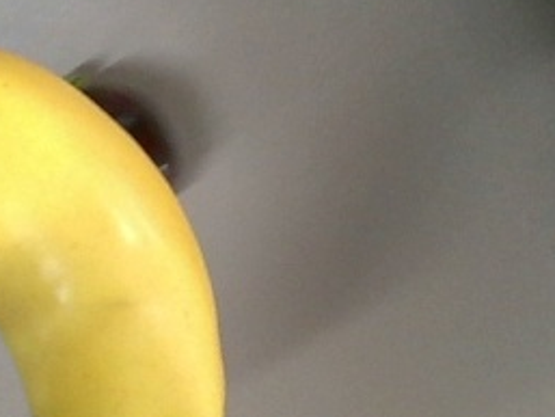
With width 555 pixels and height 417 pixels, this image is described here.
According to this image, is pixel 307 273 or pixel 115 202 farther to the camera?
pixel 307 273

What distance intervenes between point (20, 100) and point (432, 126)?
0.250 meters

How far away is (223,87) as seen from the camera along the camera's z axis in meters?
0.344

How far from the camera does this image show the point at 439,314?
1.293ft

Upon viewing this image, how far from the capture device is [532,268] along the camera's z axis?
1.286 ft

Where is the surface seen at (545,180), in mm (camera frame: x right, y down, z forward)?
(115, -13, 378)

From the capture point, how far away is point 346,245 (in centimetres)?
37.6

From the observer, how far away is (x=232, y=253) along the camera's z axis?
37.0cm

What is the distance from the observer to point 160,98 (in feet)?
1.120

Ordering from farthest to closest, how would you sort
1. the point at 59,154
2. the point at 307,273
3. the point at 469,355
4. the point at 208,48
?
the point at 469,355
the point at 307,273
the point at 208,48
the point at 59,154

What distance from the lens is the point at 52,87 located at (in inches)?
5.62

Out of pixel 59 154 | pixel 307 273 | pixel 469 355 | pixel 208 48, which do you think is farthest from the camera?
pixel 469 355

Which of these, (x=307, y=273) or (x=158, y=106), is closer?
(x=158, y=106)

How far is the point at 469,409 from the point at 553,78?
6.33 inches

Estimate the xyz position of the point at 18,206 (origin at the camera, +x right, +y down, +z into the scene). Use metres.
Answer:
(-0.043, 0.000, 0.134)

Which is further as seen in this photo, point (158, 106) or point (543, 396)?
point (543, 396)

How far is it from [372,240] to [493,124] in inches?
2.81

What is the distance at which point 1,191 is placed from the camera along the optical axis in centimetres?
13.4

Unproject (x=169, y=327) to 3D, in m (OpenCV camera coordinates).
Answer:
(-0.018, 0.020, 0.141)

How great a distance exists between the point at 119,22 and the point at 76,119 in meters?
0.200

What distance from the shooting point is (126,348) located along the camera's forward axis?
0.456 feet

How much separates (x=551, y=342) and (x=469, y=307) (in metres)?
0.045

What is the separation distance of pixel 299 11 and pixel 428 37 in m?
0.055
